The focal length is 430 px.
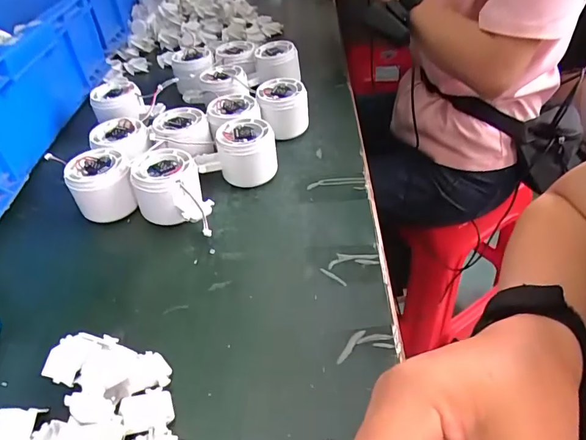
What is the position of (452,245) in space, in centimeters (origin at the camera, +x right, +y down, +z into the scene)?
(32.7, 5.3, 87.6)

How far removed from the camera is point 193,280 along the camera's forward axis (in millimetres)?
347

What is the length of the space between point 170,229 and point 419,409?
292mm

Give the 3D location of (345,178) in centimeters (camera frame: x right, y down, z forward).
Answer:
(5.4, -4.2, 43.7)

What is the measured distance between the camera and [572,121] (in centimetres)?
69.0

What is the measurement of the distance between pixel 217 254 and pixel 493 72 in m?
0.47

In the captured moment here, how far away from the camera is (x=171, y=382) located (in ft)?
0.92

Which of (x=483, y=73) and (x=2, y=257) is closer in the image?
(x=2, y=257)

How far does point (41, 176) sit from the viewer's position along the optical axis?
1.449ft

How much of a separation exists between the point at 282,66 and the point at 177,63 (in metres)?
0.14

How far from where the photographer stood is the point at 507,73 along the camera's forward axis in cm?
58.7

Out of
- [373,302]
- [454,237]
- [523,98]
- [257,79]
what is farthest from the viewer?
[454,237]

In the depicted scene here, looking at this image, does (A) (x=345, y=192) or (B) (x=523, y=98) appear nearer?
(A) (x=345, y=192)

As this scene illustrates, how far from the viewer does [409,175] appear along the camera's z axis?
723 mm

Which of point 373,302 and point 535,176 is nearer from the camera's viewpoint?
point 373,302

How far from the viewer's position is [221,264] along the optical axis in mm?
360

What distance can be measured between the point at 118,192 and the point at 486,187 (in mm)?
581

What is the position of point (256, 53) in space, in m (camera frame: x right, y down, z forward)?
(-0.048, -0.220, 0.563)

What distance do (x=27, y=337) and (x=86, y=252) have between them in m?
0.09

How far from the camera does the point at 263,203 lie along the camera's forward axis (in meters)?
0.41

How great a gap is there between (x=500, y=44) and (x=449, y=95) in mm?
123

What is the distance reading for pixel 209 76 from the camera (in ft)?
1.72

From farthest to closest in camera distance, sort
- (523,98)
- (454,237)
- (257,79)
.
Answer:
(454,237)
(523,98)
(257,79)
